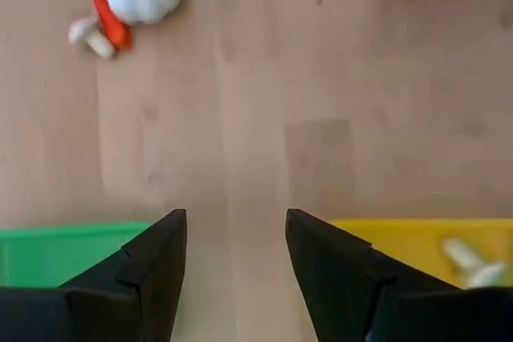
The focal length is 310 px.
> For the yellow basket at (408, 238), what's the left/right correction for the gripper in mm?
About 132 mm to the right, I think.
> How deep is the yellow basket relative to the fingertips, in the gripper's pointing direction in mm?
95 mm forward.
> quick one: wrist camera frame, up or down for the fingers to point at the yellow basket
The gripper should go down.
